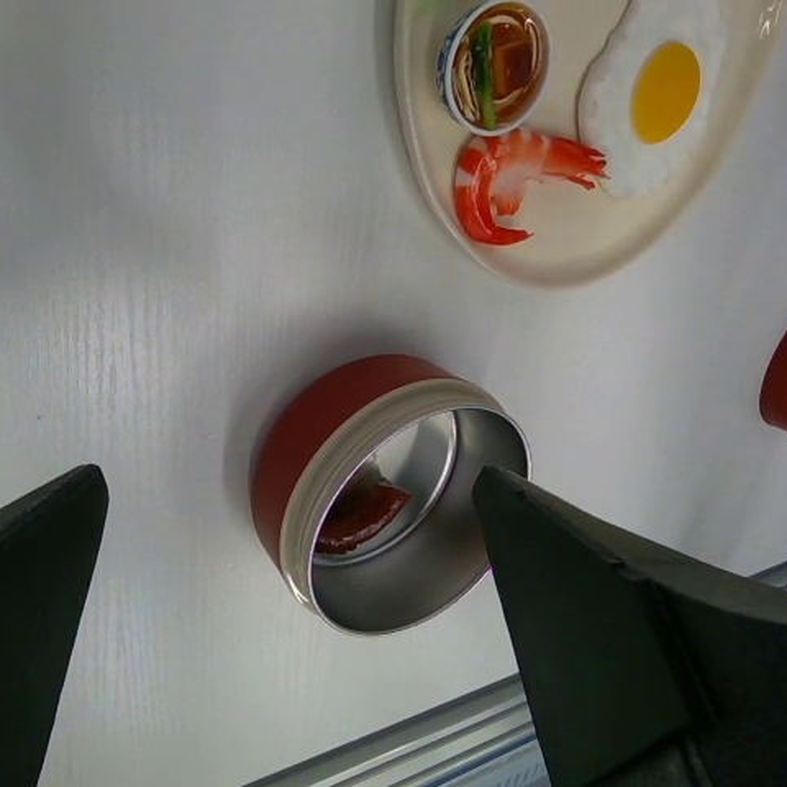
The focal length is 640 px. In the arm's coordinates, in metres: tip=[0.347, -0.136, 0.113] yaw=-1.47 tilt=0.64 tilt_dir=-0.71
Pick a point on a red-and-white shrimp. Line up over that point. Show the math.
Red-and-white shrimp: pixel (494, 164)
Going straight down, the gripper lands at: (163, 345)
Error right in the image ≈ 0.130 m
Error up in the image ≈ 0.059 m
Image right, in the arm's axes = (cos(yaw), sin(yaw)) = (cos(-1.47), sin(-1.47)) = (0.101, -0.995)
Image up, in the arm's axes = (-sin(yaw), cos(yaw)) = (0.995, 0.101)
Move = error right × image right + error up × image up = 0.130 × (0.101, -0.995) + 0.059 × (0.995, 0.101) = (0.072, -0.123) m
Goal = tip + move = (0.347, -0.136) + (0.072, -0.123) = (0.419, -0.259) m
Length of the move = √(0.072² + (-0.123)²) = 0.143 m
Already lined up (within 0.02 m)? 0.143 ≥ 0.02, so no
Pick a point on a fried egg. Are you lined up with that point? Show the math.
Fried egg: pixel (645, 107)
Going straight down, the gripper lands at: (163, 345)
Error right in the image ≈ 0.211 m
Error up in the image ≈ 0.080 m
Image right, in the arm's axes = (cos(yaw), sin(yaw)) = (cos(-1.47), sin(-1.47)) = (0.101, -0.995)
Image up, in the arm's axes = (-sin(yaw), cos(yaw)) = (0.995, 0.101)
Move = error right × image right + error up × image up = 0.211 × (0.101, -0.995) + 0.080 × (0.995, 0.101) = (0.101, -0.202) m
Goal = tip + move = (0.347, -0.136) + (0.101, -0.202) = (0.448, -0.338) m
Length of the move = √(0.101² + (-0.202)²) = 0.226 m
Lined up (within 0.02 m)? 0.226 ≥ 0.02, so no
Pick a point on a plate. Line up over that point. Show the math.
Plate: pixel (589, 233)
Going straight down, the gripper lands at: (163, 345)
Error right in the image ≈ 0.203 m
Error up in the image ≈ 0.026 m
Image right, in the arm's axes = (cos(yaw), sin(yaw)) = (cos(-1.47), sin(-1.47)) = (0.101, -0.995)
Image up, in the arm's axes = (-sin(yaw), cos(yaw)) = (0.995, 0.101)
Move = error right × image right + error up × image up = 0.203 × (0.101, -0.995) + 0.026 × (0.995, 0.101) = (0.046, -0.199) m
Goal = tip + move = (0.347, -0.136) + (0.046, -0.199) = (0.393, -0.335) m
Length of the move = √(0.046² + (-0.199)²) = 0.204 m
Already lined up (within 0.02 m)? 0.204 ≥ 0.02, so no
